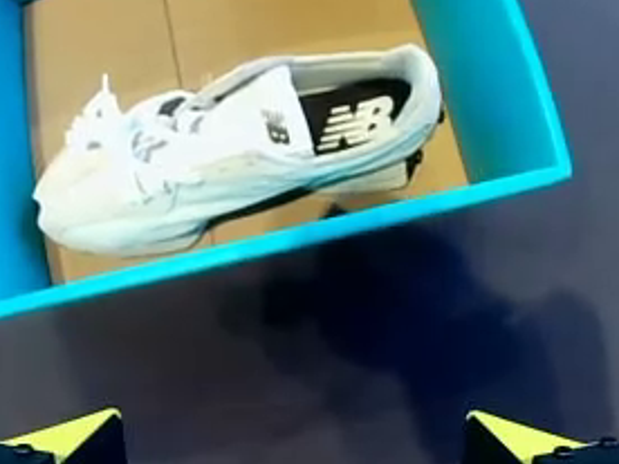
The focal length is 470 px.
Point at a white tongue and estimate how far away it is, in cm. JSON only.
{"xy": [261, 117], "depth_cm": 25.6}
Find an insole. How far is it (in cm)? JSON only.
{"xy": [350, 113], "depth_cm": 32.2}
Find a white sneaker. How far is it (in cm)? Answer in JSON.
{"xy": [142, 178], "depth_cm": 27.4}
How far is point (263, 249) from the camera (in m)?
0.225
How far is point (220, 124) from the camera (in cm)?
26.1
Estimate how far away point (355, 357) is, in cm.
36.4
